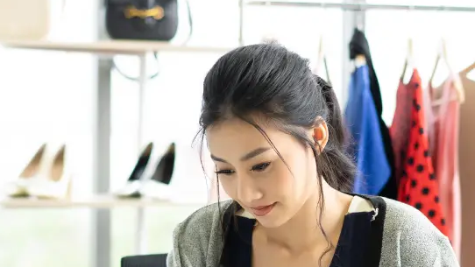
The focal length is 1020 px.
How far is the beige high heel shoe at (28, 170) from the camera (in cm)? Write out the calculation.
Edge pixels: (45, 142), (19, 198)
Actual size parallel to the image plane ≈ 18.8 cm
Apparent size = √((45 - 19)² + (198 - 142)²) = 62 px
Distance = focal length × actual size / apparent size = 1020 × 18.8 / 62 = 309.3 cm
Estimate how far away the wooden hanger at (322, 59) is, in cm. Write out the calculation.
Edge pixels: (320, 36), (329, 84)
Actual size parallel to the image plane ≈ 14.2 cm
Apparent size = √((329 - 320)² + (84 - 36)²) = 49 px
Distance = focal length × actual size / apparent size = 1020 × 14.2 / 49 = 295.6 cm
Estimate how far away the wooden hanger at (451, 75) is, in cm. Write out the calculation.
Edge pixels: (440, 40), (464, 101)
Actual size parallel to the image plane ≈ 18.6 cm
Apparent size = √((464 - 440)² + (101 - 40)²) = 66 px
Distance = focal length × actual size / apparent size = 1020 × 18.6 / 66 = 287.5 cm
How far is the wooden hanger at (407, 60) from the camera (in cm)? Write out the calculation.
Edge pixels: (411, 37), (403, 83)
Actual size parallel to the image plane ≈ 13.6 cm
Apparent size = √((411 - 403)² + (83 - 37)²) = 47 px
Distance = focal length × actual size / apparent size = 1020 × 13.6 / 47 = 295.1 cm
